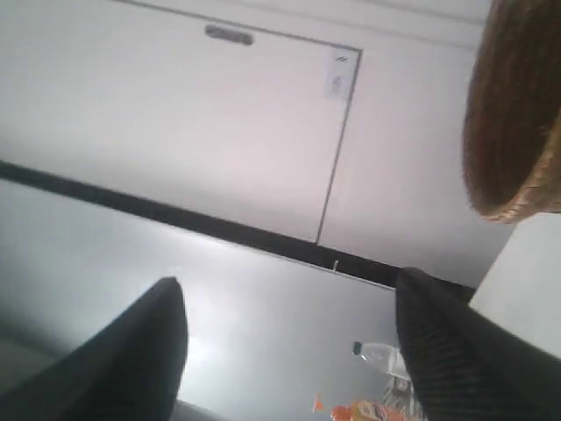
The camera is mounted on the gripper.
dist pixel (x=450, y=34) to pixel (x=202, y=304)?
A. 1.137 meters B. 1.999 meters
A. 1.137 meters
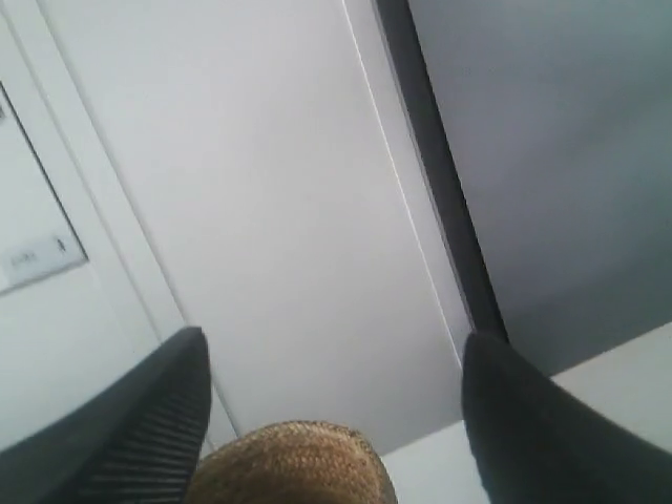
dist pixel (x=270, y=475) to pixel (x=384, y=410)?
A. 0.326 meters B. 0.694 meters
B. 0.694 meters
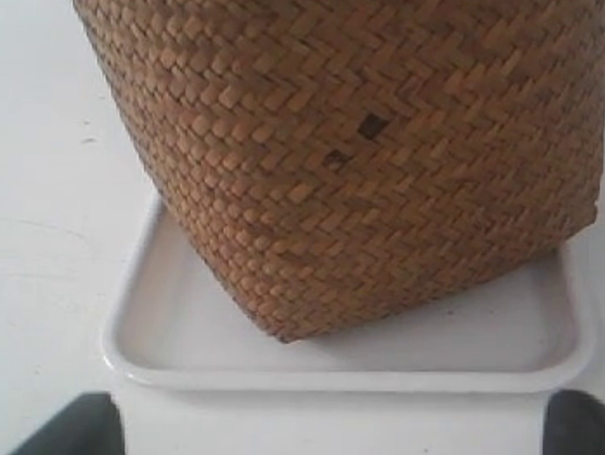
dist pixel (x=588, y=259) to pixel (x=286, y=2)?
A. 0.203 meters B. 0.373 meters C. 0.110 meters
A. 0.203 meters
